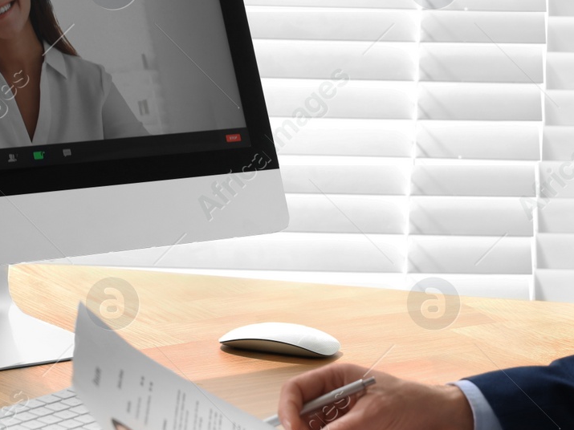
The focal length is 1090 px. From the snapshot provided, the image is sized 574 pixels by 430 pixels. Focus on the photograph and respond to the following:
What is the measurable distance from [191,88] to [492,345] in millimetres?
492

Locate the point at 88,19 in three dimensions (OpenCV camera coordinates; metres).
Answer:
(-0.24, -0.23, 1.29)

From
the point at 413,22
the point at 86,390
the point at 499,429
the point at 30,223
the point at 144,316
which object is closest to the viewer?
the point at 86,390

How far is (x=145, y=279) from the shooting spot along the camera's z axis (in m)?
1.66

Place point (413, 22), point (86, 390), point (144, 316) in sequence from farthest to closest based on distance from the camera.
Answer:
point (413, 22) → point (144, 316) → point (86, 390)

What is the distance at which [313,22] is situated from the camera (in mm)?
2011

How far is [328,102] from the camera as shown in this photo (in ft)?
6.69

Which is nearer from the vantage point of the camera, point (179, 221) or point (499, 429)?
point (499, 429)

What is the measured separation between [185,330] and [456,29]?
2.96 feet

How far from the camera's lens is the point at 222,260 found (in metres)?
2.10

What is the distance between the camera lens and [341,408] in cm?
101

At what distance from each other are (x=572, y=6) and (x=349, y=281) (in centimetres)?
67

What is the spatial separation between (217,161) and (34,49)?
0.26 m

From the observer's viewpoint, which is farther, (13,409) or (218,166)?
(218,166)

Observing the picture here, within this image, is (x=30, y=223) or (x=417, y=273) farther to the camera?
(x=417, y=273)

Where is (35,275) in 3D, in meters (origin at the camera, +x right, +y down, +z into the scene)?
(-0.38, 0.09, 1.65)

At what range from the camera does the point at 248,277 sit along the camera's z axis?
71.1 inches

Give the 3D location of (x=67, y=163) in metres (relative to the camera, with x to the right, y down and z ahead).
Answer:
(-0.26, -0.06, 1.27)

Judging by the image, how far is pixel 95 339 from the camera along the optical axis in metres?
0.84

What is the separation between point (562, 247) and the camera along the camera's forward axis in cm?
208

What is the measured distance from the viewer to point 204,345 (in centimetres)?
135

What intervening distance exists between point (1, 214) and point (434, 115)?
40.8 inches

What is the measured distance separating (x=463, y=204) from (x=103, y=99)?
969 mm
